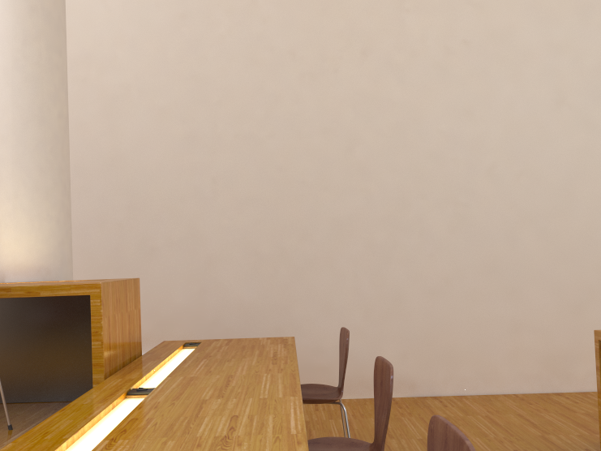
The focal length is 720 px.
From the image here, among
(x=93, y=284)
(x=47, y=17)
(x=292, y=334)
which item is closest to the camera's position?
(x=93, y=284)

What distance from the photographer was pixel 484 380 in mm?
5396

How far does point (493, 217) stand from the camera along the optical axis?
5.46m

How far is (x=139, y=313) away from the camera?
3586 mm

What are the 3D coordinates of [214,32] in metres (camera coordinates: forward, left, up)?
(5.48, 0.66, 1.48)

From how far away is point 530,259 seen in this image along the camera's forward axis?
5.45 metres

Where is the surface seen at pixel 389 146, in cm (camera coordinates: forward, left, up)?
(547, -67, 59)

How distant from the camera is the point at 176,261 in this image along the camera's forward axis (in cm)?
539

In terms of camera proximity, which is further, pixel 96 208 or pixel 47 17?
pixel 96 208

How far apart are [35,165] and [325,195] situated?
92.8 inches

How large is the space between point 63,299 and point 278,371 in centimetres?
134

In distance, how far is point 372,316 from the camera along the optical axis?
5400 mm

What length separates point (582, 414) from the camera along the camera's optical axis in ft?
15.3

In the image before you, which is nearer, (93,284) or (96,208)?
(93,284)

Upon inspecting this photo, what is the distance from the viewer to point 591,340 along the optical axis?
5428 mm

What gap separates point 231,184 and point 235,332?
3.67 feet

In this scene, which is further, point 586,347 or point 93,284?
point 586,347

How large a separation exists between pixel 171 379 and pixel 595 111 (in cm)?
412

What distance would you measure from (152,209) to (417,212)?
1991 mm

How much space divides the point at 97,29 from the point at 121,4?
10.4 inches

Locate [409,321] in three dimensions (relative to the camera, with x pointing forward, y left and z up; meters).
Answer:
(5.40, -0.81, -0.72)

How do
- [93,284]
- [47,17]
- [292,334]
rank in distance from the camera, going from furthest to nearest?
[292,334] > [47,17] > [93,284]

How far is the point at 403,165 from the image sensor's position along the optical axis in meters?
5.46
